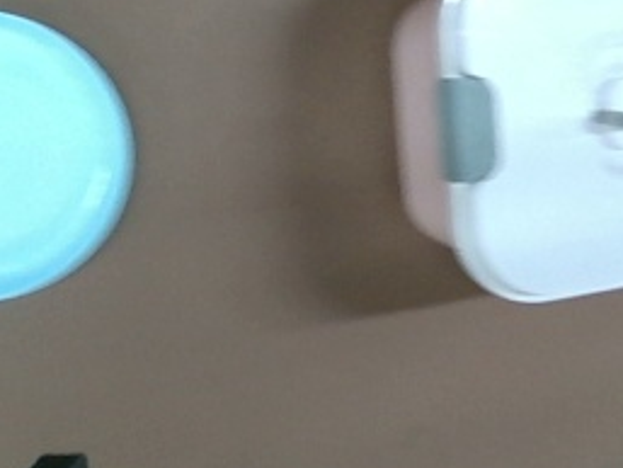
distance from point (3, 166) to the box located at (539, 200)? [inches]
13.8 inches
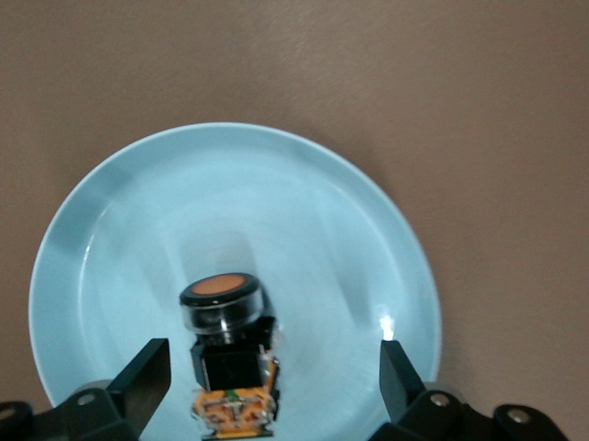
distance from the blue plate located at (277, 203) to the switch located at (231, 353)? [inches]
2.7 inches
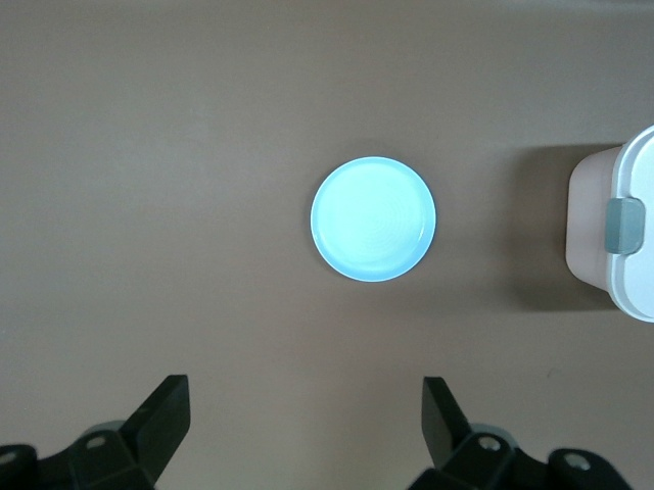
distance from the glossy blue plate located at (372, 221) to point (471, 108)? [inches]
8.7 inches
